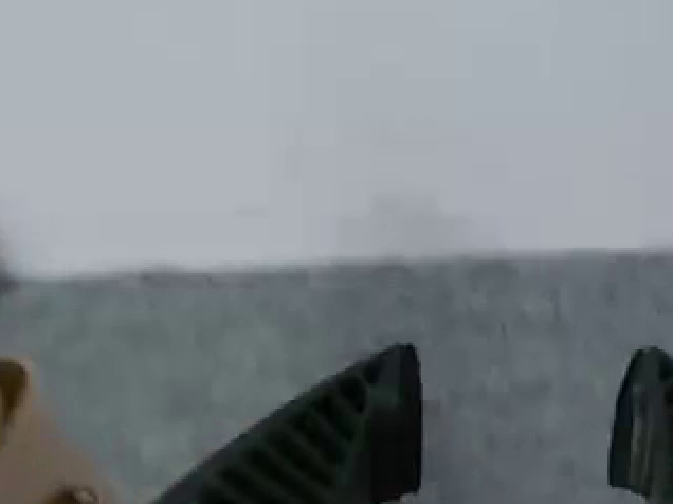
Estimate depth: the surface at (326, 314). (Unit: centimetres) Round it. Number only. 45
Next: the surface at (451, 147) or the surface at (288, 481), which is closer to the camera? surface at (288, 481)
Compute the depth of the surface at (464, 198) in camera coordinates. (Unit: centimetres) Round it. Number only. 44
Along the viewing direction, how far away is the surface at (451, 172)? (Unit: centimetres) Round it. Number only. 43
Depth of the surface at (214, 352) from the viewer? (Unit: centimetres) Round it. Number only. 46
